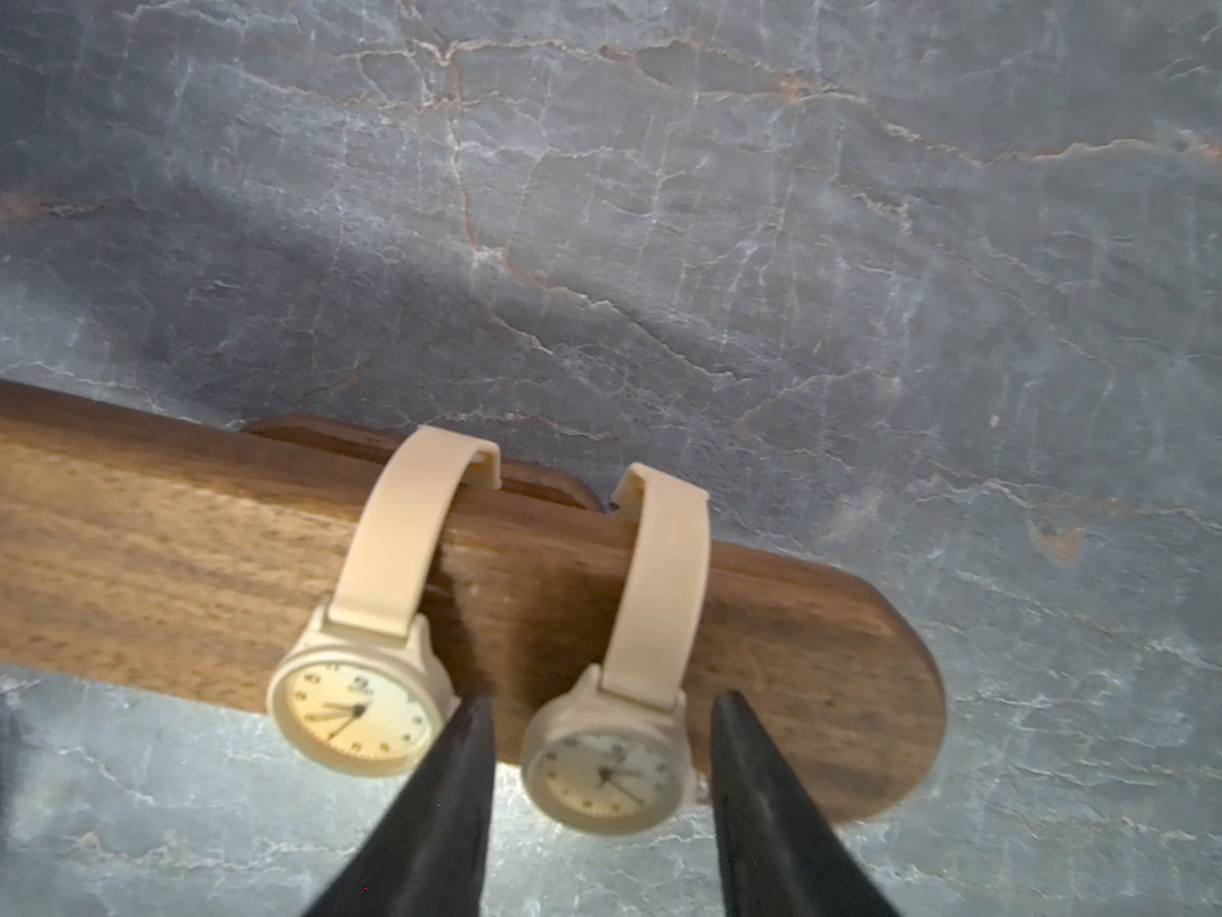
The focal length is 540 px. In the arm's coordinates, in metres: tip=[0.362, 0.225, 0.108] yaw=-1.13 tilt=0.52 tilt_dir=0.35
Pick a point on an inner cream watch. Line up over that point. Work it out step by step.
Inner cream watch: pixel (361, 716)
Where the gripper would land: (601, 728)
Gap right in the image ≈ -0.044 m
Gap up in the image ≈ 0.001 m
Image right, in the arm's axes = (cos(yaw), sin(yaw)) = (cos(-1.13), sin(-1.13)) = (0.427, -0.904)
Image up, in the arm's axes = (-sin(yaw), cos(yaw)) = (0.904, 0.427)
Move = gap right × image right + gap up × image up = -0.044 × (0.427, -0.904) + 0.001 × (0.904, 0.427) = (-0.018, 0.040) m
Target = tip + move = (0.362, 0.225) + (-0.018, 0.040) = (0.344, 0.265) m
Distance to move = √((-0.018)² + 0.040²) = 0.044 m
Lined up already (within 0.02 m)? 0.044 ≥ 0.02, so no
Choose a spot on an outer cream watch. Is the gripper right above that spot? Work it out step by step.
Outer cream watch: pixel (608, 777)
Where the gripper would land: (601, 728)
Gap right in the image ≈ 0.002 m
Gap up in the image ≈ -0.011 m
Image right, in the arm's axes = (cos(yaw), sin(yaw)) = (cos(-1.13), sin(-1.13)) = (0.427, -0.904)
Image up, in the arm's axes = (-sin(yaw), cos(yaw)) = (0.904, 0.427)
Move = gap right × image right + gap up × image up = 0.002 × (0.427, -0.904) + (-0.011) × (0.904, 0.427) = (-0.009, -0.007) m
Target = tip + move = (0.362, 0.225) + (-0.009, -0.007) = (0.353, 0.218) m
Distance to move = √((-0.009)² + (-0.007)²) = 0.011 m
Lined up (within 0.02 m)? 0.011 < 0.02, so yes
